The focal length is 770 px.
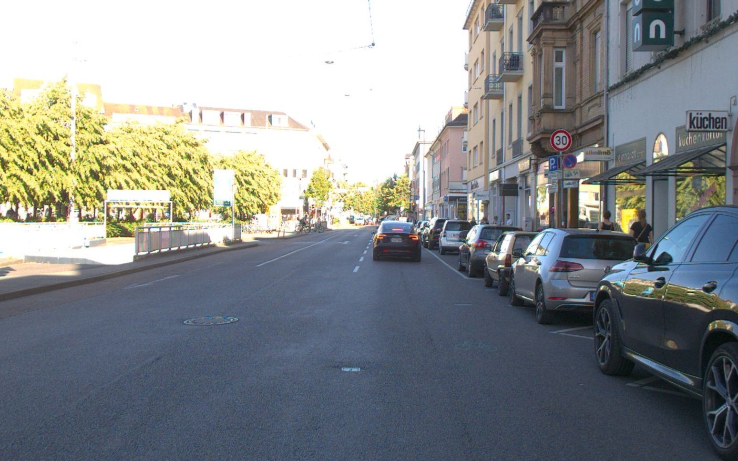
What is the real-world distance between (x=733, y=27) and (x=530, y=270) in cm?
672

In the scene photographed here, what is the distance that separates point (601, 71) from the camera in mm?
24655

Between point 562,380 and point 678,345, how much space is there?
156 cm

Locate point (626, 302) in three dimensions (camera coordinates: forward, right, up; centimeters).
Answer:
(742, 249, -66)

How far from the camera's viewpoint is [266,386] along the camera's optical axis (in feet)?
22.4

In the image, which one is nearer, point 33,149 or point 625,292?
point 625,292

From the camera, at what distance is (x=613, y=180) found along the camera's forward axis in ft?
75.8

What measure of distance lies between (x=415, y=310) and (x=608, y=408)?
6.48 m

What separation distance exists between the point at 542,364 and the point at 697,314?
265 centimetres

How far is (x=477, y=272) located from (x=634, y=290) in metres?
15.1

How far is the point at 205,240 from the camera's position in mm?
35966

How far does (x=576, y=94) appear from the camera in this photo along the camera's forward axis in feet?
91.3

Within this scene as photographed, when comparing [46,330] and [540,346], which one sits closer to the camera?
[540,346]

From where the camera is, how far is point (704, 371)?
225 inches

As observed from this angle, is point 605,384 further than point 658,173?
No

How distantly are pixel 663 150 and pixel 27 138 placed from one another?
3345 centimetres

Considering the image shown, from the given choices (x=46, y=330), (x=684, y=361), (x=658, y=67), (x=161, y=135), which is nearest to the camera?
(x=684, y=361)

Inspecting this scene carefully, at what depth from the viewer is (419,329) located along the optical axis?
10.7 meters

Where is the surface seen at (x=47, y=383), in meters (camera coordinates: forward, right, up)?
(7.01, -2.91, -1.32)

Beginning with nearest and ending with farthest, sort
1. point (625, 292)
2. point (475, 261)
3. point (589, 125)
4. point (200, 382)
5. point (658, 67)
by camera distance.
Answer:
1. point (200, 382)
2. point (625, 292)
3. point (658, 67)
4. point (475, 261)
5. point (589, 125)

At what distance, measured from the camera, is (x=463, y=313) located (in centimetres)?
1255

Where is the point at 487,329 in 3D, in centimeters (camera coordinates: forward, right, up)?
(1065, 164, -131)

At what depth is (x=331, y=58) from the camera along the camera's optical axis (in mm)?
34234
